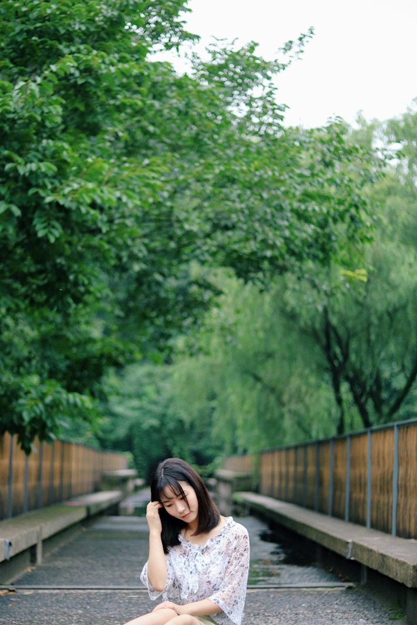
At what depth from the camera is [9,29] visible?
11478 millimetres

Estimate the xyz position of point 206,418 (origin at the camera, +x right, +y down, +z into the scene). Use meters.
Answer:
(-0.06, 3.76, 34.56)

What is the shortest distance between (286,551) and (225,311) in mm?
7637

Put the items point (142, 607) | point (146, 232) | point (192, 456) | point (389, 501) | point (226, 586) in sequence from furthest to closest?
point (192, 456) > point (146, 232) > point (389, 501) > point (142, 607) > point (226, 586)

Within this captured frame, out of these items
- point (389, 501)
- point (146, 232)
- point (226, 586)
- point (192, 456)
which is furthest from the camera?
point (192, 456)

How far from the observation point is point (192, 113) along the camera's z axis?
15808mm

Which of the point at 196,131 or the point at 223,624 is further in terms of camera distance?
the point at 196,131

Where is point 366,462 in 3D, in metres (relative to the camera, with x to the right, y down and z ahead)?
(2.06, 1.96, 12.81)

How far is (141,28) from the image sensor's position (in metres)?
15.4

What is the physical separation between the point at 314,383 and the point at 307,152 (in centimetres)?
622

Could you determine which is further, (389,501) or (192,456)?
(192,456)

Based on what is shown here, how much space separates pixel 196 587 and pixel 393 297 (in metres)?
13.0

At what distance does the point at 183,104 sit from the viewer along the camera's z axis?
15620 millimetres

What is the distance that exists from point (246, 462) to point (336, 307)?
1877cm

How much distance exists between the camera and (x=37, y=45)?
11.6m

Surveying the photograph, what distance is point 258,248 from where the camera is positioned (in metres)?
15.5

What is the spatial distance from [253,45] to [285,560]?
8667mm

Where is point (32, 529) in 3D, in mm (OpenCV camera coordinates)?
(-2141, 2630, 11720)

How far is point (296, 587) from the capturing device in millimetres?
9999

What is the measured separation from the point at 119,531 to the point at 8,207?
10482mm

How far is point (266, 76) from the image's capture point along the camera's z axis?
17114mm

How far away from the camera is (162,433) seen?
182 ft

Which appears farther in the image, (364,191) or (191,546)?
(364,191)
